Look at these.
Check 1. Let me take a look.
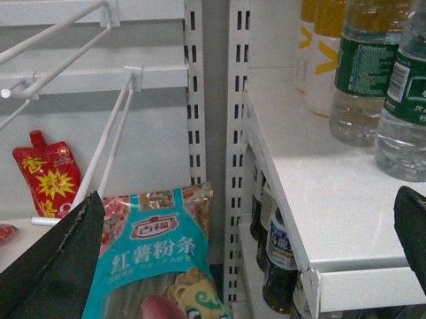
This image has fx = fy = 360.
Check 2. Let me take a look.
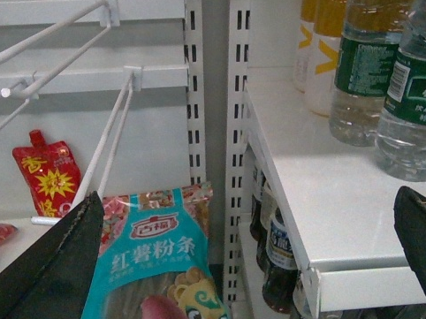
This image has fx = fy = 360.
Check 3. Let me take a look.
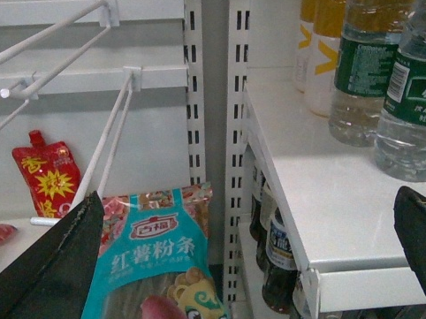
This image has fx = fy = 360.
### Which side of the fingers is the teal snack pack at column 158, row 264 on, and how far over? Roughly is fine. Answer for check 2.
Just about 85 millimetres to the left.

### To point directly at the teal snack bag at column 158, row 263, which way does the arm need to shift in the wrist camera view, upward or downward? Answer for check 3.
Down in the wrist-cam view.

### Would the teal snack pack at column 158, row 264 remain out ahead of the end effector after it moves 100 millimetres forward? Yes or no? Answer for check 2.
Yes.

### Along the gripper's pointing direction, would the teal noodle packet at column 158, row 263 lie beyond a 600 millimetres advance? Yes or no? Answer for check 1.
No.

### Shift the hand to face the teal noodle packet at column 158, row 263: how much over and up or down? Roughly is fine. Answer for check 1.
It needs 85 millimetres to the left and 342 millimetres down.

